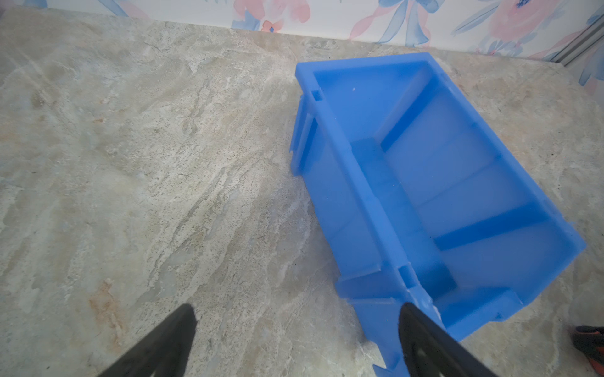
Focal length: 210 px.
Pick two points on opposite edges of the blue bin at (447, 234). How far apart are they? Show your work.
True size ≈ 24.3 cm
Edge pixels: (340, 60), (488, 321)
Apparent size = √((488 - 340)² + (321 - 60)²) = 300 px
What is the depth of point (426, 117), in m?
0.232
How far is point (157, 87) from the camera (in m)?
0.286
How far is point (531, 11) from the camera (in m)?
0.447
